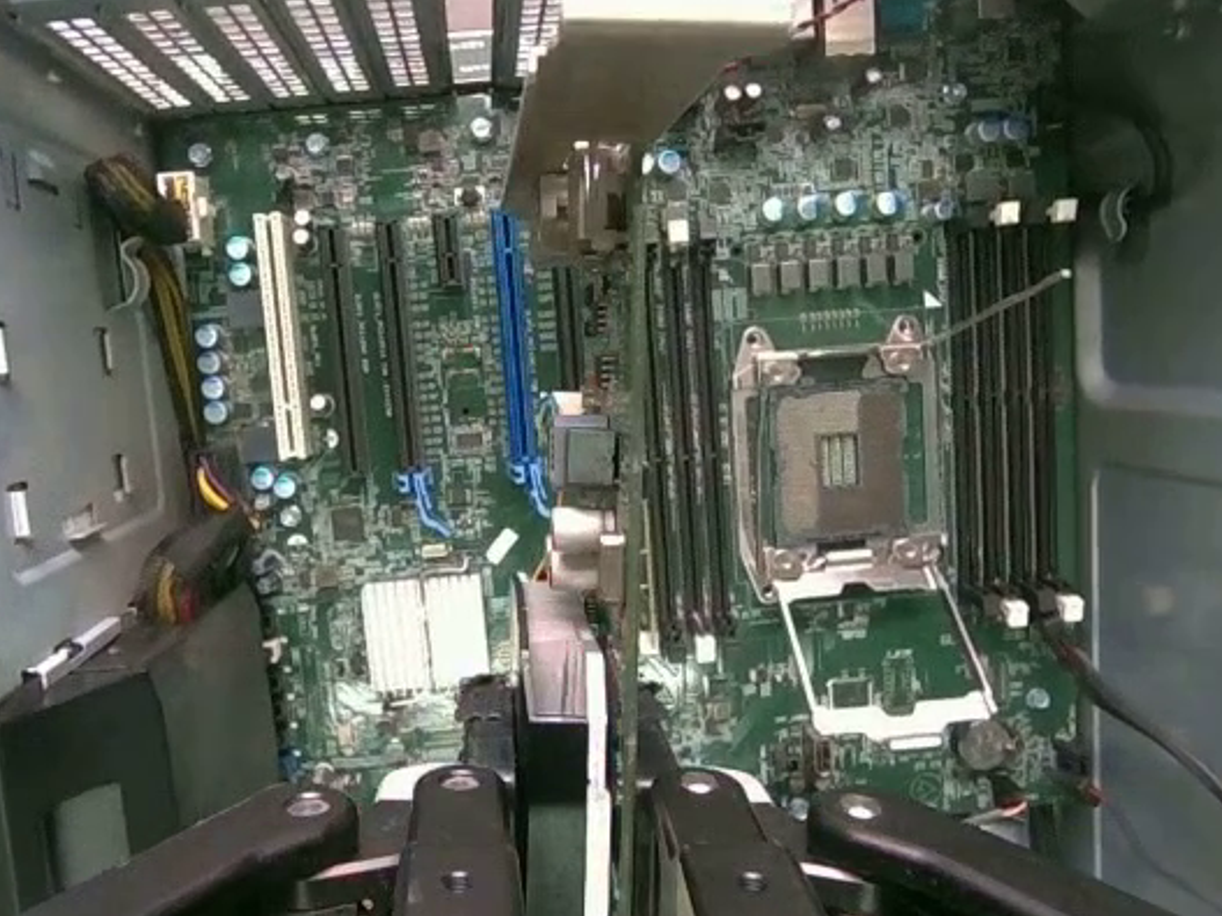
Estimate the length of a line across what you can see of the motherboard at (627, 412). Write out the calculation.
True span ≈ 32.0 cm
Opposite edges: (206, 429), (1073, 396)
Apparent span = √((1073 − 206)² + (429 − 396)²) = 868 px
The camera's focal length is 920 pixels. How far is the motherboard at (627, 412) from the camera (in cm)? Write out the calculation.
Depth = focal length × true span ÷ apparent span = 920 × 32.0 ÷ 868 = 33.9 cm
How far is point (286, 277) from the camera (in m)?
0.316
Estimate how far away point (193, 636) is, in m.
0.258
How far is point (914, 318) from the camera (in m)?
0.334
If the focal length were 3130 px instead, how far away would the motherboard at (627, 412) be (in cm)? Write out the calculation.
Depth = focal length × true span ÷ apparent span = 3130 × 32.0 ÷ 868 = 115.4 cm
